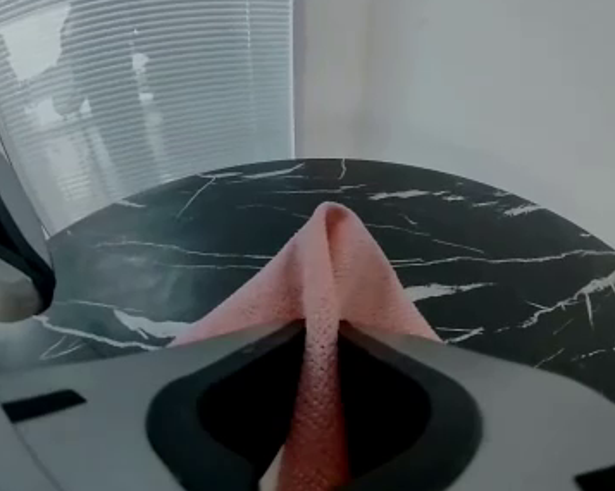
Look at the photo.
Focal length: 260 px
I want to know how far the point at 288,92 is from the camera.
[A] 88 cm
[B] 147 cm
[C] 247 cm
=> A
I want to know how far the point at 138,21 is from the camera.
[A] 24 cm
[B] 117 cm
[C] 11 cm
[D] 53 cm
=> D
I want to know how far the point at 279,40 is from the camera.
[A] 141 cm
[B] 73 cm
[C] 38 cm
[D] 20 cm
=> B
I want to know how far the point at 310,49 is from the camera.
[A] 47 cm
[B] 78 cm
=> B
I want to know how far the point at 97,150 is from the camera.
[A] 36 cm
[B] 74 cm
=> B
